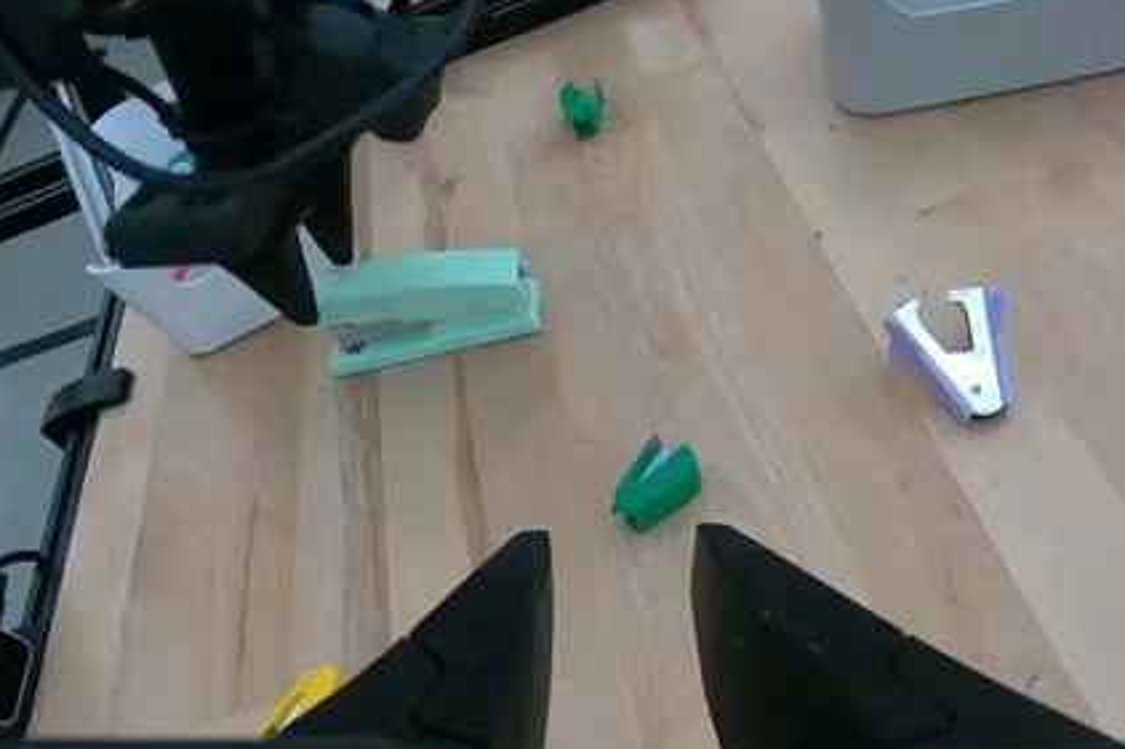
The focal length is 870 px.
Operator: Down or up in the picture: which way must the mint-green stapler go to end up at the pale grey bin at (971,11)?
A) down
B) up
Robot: B
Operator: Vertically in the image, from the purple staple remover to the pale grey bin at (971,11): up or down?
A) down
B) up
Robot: B
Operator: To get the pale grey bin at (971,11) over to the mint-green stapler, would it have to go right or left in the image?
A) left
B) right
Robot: A
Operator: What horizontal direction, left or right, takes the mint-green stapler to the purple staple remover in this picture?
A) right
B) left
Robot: A
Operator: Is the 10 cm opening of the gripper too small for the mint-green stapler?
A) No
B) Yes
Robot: A
